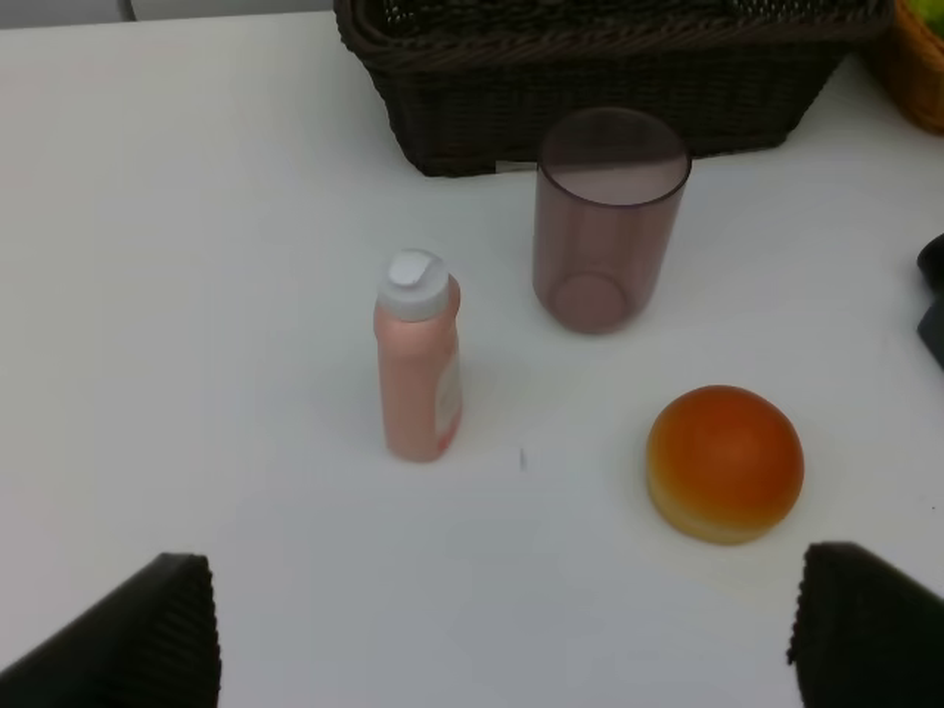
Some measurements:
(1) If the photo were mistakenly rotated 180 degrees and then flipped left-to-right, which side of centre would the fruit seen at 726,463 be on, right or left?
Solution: right
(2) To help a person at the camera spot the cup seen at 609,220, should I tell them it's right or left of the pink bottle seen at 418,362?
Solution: right
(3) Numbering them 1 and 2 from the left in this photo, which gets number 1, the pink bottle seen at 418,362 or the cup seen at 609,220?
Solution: the pink bottle
